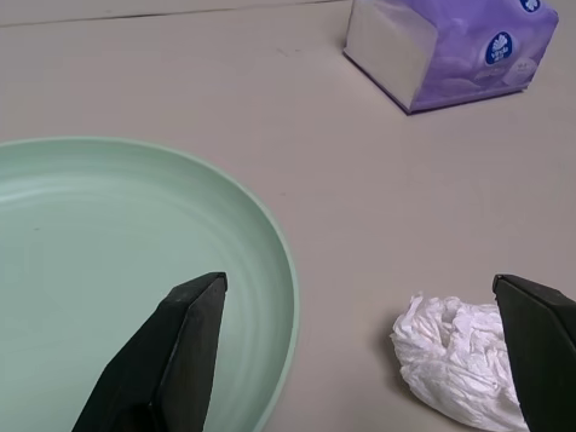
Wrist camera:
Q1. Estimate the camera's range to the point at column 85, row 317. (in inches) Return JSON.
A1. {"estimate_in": 7.2}

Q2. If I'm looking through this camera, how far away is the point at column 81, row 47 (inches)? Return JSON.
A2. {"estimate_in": 13.5}

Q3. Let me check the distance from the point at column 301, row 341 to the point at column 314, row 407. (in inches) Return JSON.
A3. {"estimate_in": 1.1}

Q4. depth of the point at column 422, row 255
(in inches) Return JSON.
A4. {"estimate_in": 9.3}

